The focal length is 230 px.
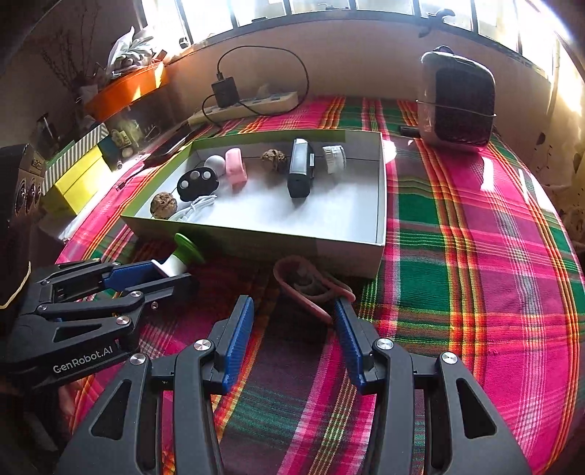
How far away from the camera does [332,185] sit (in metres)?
0.202

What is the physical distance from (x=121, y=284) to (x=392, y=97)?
1.845ft

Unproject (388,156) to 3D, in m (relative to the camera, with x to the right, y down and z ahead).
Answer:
(0.113, -0.102, 0.227)

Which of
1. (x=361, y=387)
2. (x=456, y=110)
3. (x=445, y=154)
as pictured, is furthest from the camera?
(x=445, y=154)

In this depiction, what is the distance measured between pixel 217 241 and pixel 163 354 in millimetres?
92

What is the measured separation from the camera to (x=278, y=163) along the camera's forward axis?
21.2cm

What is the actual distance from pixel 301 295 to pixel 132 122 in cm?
60.8

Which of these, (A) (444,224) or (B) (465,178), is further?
(B) (465,178)

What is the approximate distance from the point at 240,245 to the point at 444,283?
0.142 metres

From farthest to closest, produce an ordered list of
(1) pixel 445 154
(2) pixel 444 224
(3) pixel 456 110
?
(1) pixel 445 154 → (3) pixel 456 110 → (2) pixel 444 224

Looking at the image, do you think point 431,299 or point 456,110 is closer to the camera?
point 431,299

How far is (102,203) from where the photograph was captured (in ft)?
1.013

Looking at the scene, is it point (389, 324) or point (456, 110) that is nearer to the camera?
point (389, 324)

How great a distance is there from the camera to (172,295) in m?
0.121

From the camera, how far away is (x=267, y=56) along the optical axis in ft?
1.261

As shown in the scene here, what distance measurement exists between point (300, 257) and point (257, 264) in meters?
0.039

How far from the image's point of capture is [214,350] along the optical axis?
0.243 feet

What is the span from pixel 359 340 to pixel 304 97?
52.0cm

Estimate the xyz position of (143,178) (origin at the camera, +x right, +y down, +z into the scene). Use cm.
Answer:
(-25.3, -11.4, 31.5)

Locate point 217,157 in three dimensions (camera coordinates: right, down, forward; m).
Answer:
(-0.084, -0.100, 0.235)

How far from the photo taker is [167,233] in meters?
0.173

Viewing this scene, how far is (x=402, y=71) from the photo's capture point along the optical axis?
12.85 inches

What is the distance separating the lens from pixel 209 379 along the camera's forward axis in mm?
63
